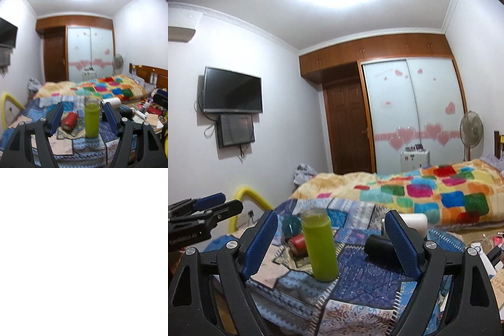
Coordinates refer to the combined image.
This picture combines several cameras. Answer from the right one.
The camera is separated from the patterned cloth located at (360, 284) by 11.2 inches.
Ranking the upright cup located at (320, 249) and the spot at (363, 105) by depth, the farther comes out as the spot at (363, 105).
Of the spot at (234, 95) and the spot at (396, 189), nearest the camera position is the spot at (396, 189).
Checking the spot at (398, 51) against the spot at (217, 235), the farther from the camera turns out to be the spot at (398, 51).
